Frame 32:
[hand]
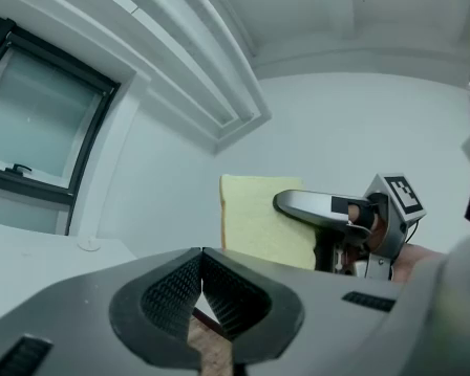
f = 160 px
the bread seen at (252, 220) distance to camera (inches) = 6
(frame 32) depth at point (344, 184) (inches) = 40
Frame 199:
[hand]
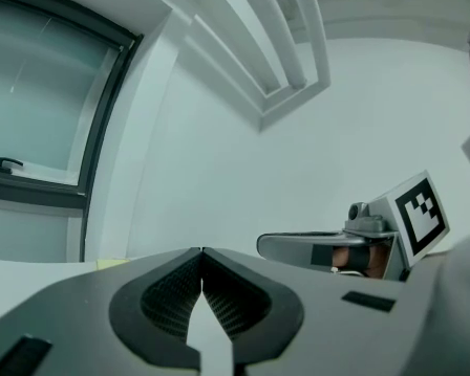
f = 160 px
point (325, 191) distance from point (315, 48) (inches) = 33
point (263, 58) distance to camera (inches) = 34
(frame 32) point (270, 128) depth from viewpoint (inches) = 52
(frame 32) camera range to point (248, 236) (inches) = 6
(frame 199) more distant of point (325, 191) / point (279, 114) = point (279, 114)
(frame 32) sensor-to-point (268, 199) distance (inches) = 7
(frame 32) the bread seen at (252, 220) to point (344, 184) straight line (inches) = 44
